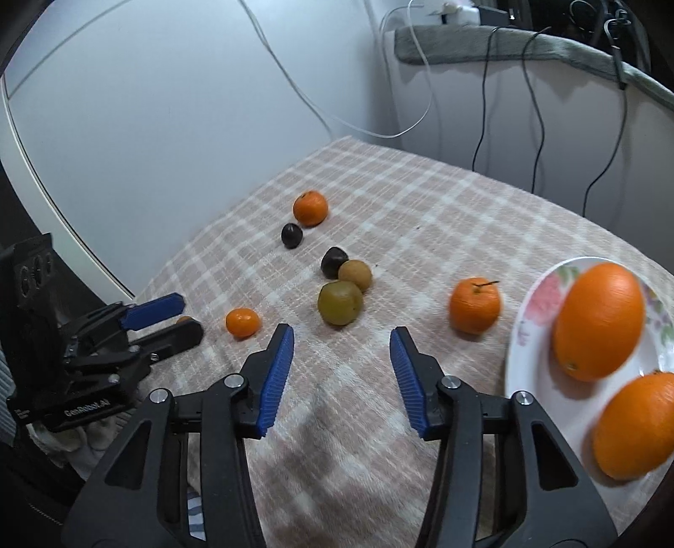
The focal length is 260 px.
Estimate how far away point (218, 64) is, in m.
0.25
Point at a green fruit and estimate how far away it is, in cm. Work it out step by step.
Position in the image: (340, 299)
Edge pixels: (317, 303), (362, 303)
Size in the image = 362 - 317 = 45 px
True size ≈ 3.2 cm
Distance from the camera = focal length · true size / size in the image = 260 · 3.2 / 45 = 18.5 cm
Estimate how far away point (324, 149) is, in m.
0.41
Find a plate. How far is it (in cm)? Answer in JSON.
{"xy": [530, 341], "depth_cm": 11.8}
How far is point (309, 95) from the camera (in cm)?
37.0
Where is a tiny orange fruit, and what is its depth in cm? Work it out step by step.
Position in the image: (310, 208)
Edge pixels: (299, 196), (322, 220)
Size in the image = √((322 - 299)² + (220 - 196)²) = 33 px
True size ≈ 3.7 cm
Distance from the camera = focal length · true size / size in the image = 260 · 3.7 / 33 = 29.2 cm
